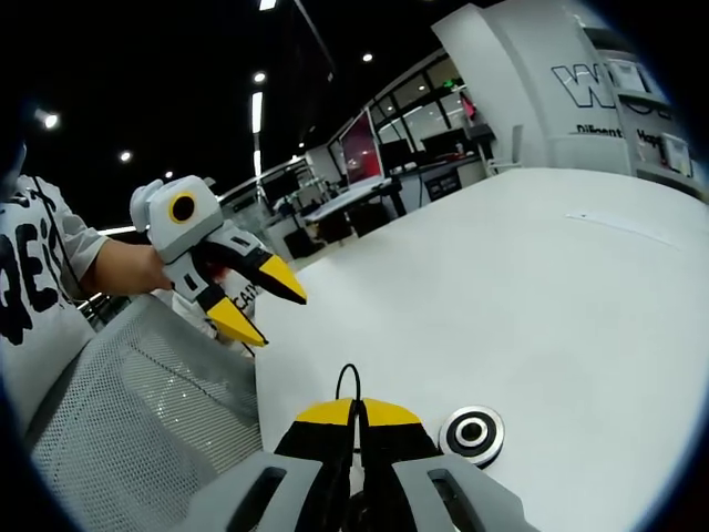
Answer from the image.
Operator: So how far is the point at (480, 286) from the point at (480, 154)?
A. 2311 millimeters B. 1163 millimeters
Robot: A
Operator: What's the camera's distance to the point at (471, 142)?
A. 1811 millimeters B. 853 millimeters C. 3845 millimeters
Robot: A
Operator: Which is the more faraway one, the point at (493, 205) or the point at (325, 236)?
A. the point at (493, 205) B. the point at (325, 236)
Robot: B
Operator: If I'm looking through this camera, how far away is the point at (387, 335)?
A. 146 millimeters B. 85 millimeters C. 249 millimeters D. 50 millimeters
Robot: C
Operator: Tell me the distance from the viewpoint to the point at (480, 154).
A. 1846 millimeters B. 3488 millimeters
Robot: A
Operator: What is the depth value of the point at (480, 286)?
A. 116 millimeters B. 24 millimeters C. 53 millimeters D. 254 millimeters
Robot: D
Operator: What's the distance from my viewpoint to the point at (470, 347)?
A. 43 millimeters B. 186 millimeters C. 21 millimeters D. 90 millimeters
Robot: B
